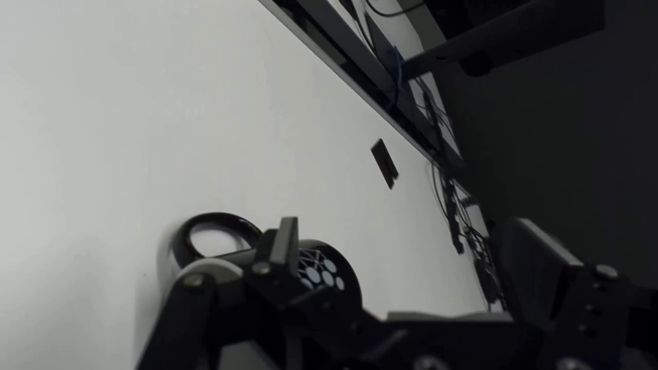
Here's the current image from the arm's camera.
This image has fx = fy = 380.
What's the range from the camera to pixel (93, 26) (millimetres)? ~243 mm.
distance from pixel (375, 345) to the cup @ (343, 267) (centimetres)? ~16.0 cm.
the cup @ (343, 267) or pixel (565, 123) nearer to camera The cup @ (343, 267).
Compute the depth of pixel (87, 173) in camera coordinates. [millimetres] ~204 mm.
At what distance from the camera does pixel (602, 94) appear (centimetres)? ~111.0 cm.
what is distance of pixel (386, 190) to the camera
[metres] ~0.585 m.
